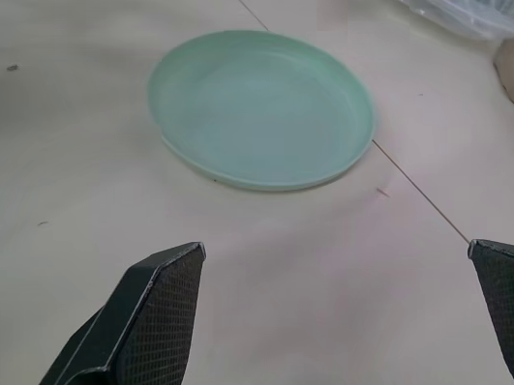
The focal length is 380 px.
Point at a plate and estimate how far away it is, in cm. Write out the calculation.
Position in the image: (261, 107)
Endpoints: (148, 83), (371, 139)
Size in the image = √((371 - 148)² + (139 - 83)²) = 230 px
Actual size ≈ 19.8 cm
Distance from the camera = focal length × actual size / size in the image = 380 × 19.8 / 230 = 32.7 cm
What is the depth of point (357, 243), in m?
0.293
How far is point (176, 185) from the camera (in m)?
0.285
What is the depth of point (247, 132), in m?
0.334
